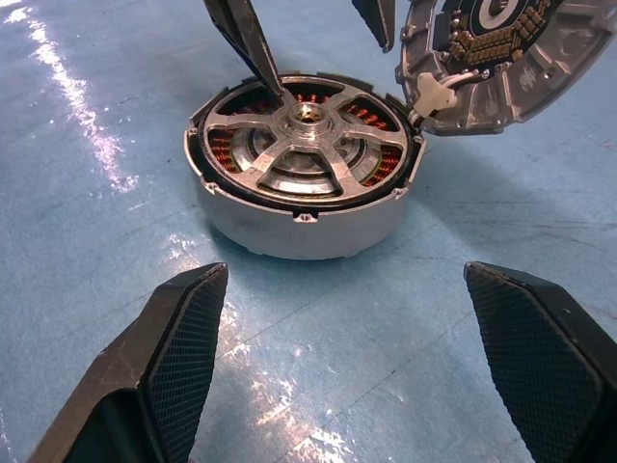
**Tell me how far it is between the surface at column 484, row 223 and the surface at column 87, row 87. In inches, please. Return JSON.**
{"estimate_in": 9.5}

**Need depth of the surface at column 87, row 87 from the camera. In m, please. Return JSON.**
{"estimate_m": 0.231}

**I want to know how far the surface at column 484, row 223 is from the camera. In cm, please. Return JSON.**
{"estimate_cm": 17.6}

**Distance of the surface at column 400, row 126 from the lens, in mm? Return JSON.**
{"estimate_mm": 166}

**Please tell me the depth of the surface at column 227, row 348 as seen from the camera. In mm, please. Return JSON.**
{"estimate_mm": 134}

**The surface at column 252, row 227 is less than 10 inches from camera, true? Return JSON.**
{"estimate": true}

